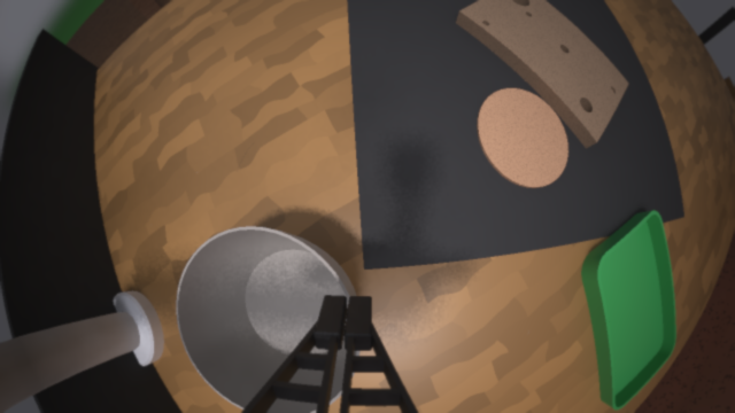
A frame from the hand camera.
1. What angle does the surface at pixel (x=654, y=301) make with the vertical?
90 deg
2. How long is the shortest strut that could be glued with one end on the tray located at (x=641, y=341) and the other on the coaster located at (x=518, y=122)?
85 mm
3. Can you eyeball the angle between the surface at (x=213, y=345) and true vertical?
6 deg
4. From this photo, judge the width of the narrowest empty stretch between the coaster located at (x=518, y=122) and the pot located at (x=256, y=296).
157 mm
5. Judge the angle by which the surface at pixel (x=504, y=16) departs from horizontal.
0 deg
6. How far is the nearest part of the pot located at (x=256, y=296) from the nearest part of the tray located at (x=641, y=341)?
215 mm
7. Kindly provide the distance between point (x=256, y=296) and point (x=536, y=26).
414 mm
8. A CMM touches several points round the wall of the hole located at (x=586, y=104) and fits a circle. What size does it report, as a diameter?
19 mm
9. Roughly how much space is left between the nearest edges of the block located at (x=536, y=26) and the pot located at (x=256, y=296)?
261 mm
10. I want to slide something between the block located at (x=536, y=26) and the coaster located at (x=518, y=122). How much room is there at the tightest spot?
5 mm
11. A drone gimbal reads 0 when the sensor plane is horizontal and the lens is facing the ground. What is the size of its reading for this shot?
9 deg
